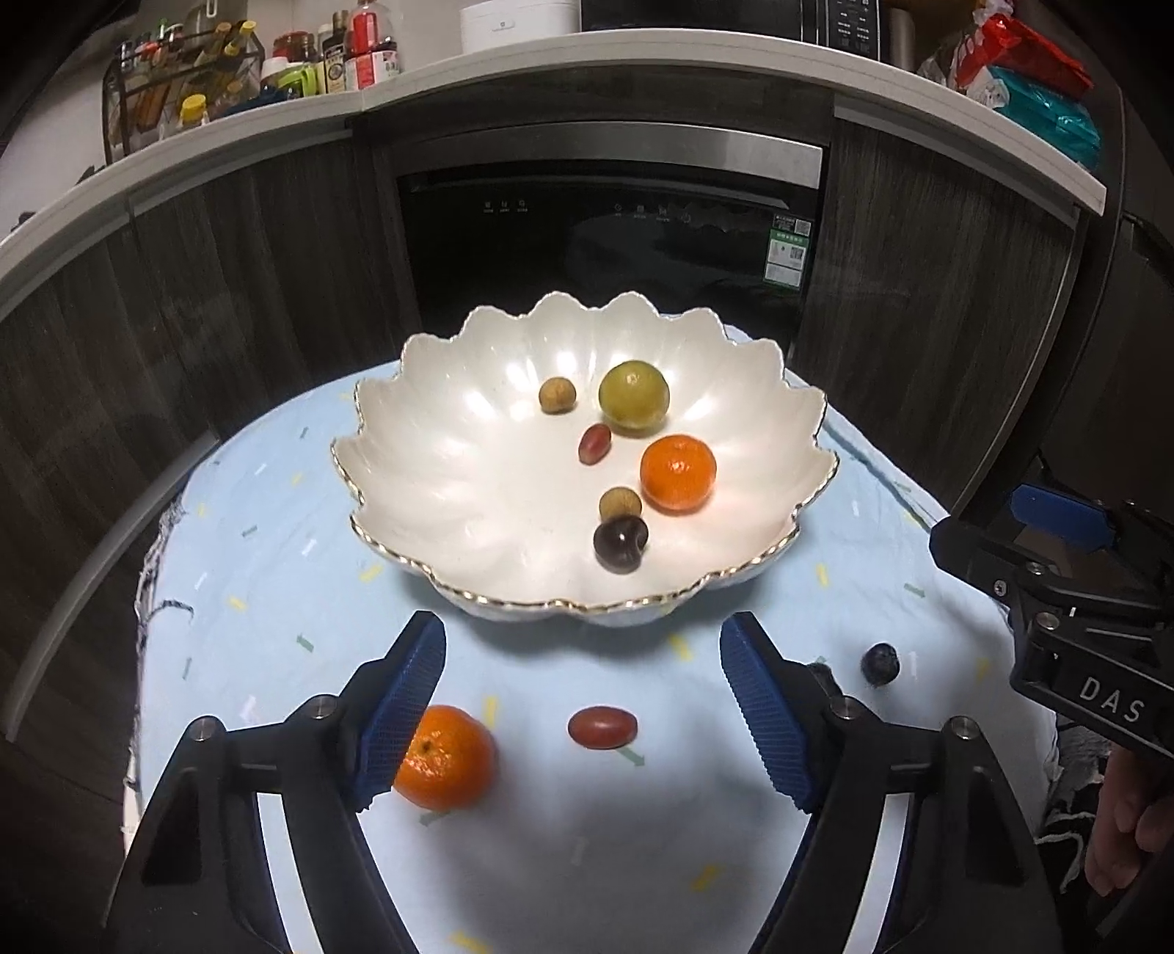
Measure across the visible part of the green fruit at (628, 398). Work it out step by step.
Real size ≈ 4.7 cm
Edges: (599, 398), (670, 398)
Size in pixels = 670 − 599 = 71 px
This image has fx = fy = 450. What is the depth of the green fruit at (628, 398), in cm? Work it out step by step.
Depth = focal length × real size / size in pixels = 450 × 4.7 / 71 = 29.8 cm
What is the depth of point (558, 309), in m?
0.342
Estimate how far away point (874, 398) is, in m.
0.466
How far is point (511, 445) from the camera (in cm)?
31.0
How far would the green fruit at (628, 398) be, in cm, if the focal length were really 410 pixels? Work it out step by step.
Depth = focal length × real size / size in pixels = 410 × 4.7 / 71 = 27.1 cm
